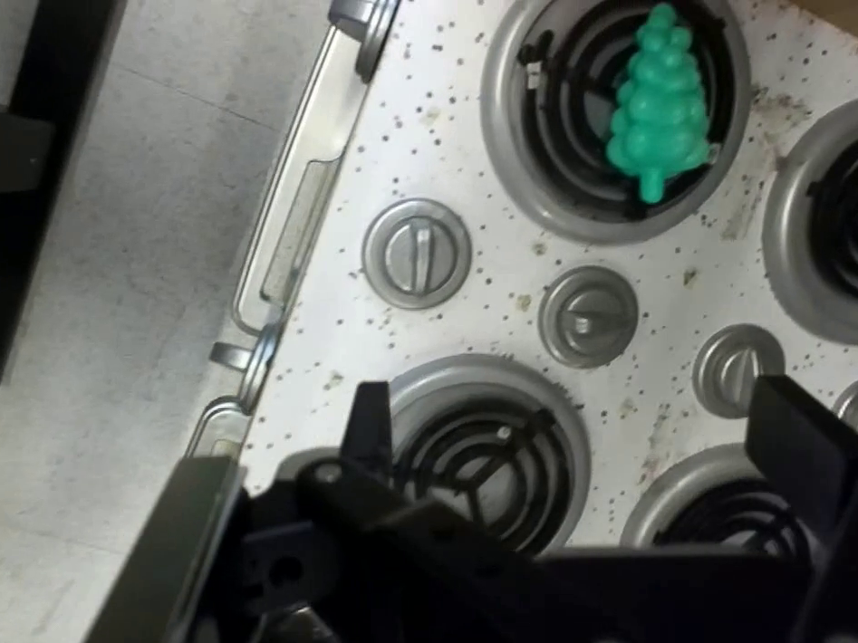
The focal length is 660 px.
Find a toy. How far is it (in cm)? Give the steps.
Location: (662, 104)
Endpoints: (613, 110), (706, 96)
Apparent size = √((706 − 613)² + (110 − 96)²) = 94 px
Actual size ≈ 4.0 cm
Depth = focal length × actual size / apparent size = 660 × 4.0 / 94 = 28.1 cm
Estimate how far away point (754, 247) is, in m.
0.361
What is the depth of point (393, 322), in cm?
33.1
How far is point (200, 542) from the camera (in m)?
0.095
